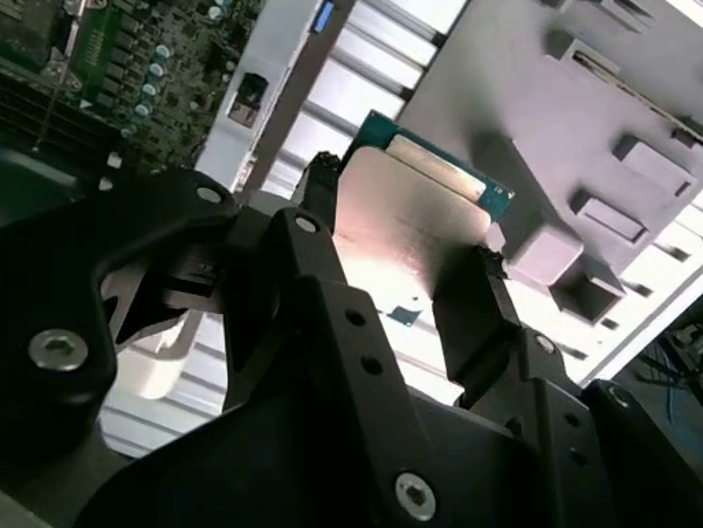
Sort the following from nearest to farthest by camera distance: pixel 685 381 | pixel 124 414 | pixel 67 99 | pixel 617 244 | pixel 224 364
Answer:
pixel 67 99, pixel 617 244, pixel 224 364, pixel 124 414, pixel 685 381

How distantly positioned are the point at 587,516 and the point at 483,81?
0.325 m

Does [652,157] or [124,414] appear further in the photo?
[124,414]

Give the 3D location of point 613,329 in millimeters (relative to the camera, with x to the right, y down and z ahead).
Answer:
(227, 57, 467)

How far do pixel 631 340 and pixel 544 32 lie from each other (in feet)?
0.922

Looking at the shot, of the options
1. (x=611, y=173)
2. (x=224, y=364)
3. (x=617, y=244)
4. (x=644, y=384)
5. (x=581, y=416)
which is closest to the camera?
(x=581, y=416)

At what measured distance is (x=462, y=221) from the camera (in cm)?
14.4

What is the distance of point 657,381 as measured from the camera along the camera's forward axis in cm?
139.1

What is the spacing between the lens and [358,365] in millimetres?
77

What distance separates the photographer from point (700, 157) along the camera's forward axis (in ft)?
1.227

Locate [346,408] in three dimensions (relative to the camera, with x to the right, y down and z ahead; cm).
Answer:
(-0.1, 1.9, 7.0)

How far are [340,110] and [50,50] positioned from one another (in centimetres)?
18.4

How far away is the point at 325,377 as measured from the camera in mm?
77

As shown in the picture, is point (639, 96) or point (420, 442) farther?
point (639, 96)

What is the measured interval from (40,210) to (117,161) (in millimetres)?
56

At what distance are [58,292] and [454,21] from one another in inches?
12.90

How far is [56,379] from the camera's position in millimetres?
61

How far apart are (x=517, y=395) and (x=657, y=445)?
0.088 feet

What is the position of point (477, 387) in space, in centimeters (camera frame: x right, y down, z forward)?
(2.9, 2.8, 12.4)

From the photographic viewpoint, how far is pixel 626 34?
0.336 m

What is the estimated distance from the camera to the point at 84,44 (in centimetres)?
33.3

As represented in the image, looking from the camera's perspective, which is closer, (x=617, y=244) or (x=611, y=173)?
(x=611, y=173)

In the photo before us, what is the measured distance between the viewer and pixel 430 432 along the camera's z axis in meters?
0.081
